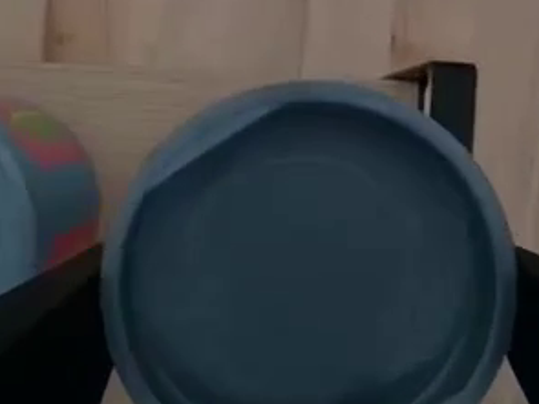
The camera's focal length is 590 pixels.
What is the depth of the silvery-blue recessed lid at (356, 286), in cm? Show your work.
Actual size ≈ 6.6 cm
Opposite edges: (103, 286), (512, 286)
Apparent size = 512 - 103 = 409 px
Distance = focal length · actual size / apparent size = 590 · 6.6 / 409 = 9.5 cm
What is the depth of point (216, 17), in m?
0.317
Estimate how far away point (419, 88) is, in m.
0.173
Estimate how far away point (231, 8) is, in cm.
31.7
